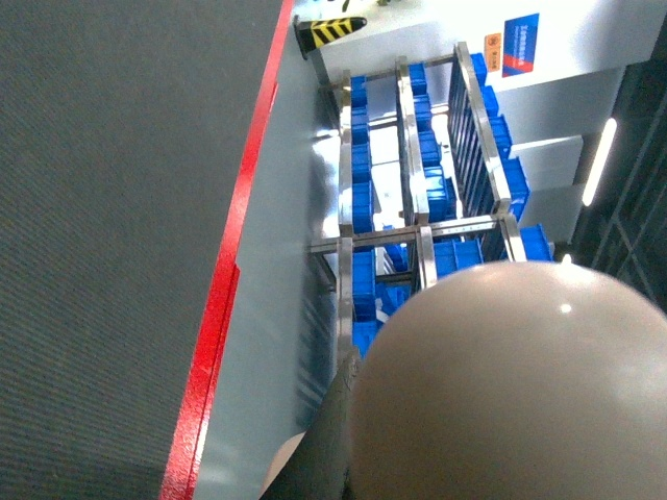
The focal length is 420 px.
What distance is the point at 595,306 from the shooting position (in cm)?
6.8

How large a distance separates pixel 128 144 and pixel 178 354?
0.125 m

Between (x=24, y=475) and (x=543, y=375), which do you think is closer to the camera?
(x=543, y=375)

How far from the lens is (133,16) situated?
0.250 metres

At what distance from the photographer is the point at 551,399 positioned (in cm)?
6.2

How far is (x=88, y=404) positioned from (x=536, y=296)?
0.636 feet

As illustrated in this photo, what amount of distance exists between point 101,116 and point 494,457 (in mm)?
237

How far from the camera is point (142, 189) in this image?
0.237m

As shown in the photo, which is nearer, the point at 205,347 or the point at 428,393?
the point at 428,393

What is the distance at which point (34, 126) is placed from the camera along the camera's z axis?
17.7 cm

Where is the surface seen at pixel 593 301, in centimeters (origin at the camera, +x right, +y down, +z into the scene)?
(4.1, 0.7, 6.9)

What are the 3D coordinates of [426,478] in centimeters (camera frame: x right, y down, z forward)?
(1.3, 3.4, 6.4)

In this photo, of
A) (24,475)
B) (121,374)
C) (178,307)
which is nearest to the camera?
(24,475)

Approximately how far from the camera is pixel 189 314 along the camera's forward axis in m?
0.264

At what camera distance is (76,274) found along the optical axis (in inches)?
7.37

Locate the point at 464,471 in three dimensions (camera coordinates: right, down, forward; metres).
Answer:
(0.018, 0.031, 0.062)

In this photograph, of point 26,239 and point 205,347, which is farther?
point 205,347

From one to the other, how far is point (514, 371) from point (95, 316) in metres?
0.192

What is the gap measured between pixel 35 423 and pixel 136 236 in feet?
0.331

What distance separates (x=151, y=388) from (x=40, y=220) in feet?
0.338

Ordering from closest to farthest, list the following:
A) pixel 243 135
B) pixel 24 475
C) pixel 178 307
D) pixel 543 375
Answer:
pixel 543 375, pixel 24 475, pixel 178 307, pixel 243 135

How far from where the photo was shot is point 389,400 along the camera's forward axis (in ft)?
0.237

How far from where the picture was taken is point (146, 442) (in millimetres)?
216
